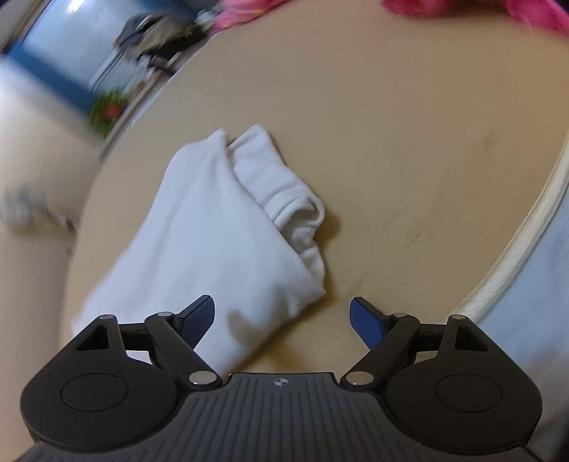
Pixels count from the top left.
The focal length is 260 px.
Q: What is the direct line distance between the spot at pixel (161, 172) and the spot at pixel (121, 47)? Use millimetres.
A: roughly 1974mm
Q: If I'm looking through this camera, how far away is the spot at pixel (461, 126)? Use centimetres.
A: roughly 15.7cm
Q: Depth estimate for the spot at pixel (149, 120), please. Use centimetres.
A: roughly 87.9cm
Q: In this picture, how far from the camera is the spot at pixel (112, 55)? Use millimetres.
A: roughly 1649mm
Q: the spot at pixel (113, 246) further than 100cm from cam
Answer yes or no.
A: no
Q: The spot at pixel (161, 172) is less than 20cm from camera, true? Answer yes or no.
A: no
